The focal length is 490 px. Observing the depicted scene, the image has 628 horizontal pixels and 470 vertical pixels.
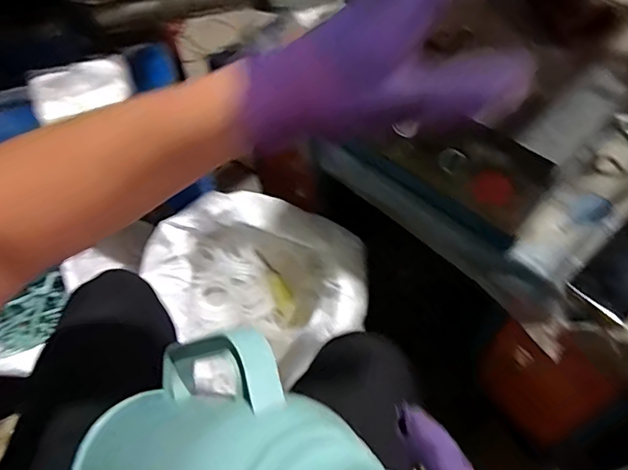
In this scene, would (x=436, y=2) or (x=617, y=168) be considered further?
(x=617, y=168)

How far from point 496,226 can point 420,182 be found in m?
0.11

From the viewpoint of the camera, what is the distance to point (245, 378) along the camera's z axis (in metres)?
0.33

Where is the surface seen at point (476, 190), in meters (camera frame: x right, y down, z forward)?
(0.201, -0.056, 0.603)

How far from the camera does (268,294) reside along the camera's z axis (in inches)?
33.88

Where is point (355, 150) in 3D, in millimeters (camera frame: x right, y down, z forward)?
(59, -119, 689)

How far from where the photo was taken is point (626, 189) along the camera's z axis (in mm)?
654

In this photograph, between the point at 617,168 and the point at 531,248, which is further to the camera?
the point at 617,168

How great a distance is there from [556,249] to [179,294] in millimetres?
516

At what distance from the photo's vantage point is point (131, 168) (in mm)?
294

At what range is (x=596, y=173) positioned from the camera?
67.3 cm

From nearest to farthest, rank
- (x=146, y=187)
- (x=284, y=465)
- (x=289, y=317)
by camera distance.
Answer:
1. (x=284, y=465)
2. (x=146, y=187)
3. (x=289, y=317)

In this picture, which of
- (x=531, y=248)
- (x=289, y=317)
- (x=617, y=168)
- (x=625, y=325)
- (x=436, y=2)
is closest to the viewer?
(x=436, y=2)

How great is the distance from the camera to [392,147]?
64.4cm

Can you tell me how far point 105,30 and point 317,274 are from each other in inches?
19.72

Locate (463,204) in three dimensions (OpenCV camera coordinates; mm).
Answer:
(190, -39, 623)

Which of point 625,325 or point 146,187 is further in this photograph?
point 625,325

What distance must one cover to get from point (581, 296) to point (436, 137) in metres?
0.25

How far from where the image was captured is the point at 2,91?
2.334 feet

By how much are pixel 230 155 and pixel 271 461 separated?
179 millimetres

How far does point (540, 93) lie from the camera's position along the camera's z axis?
0.54 meters

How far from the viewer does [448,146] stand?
1.968 ft

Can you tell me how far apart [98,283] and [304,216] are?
34.9 cm
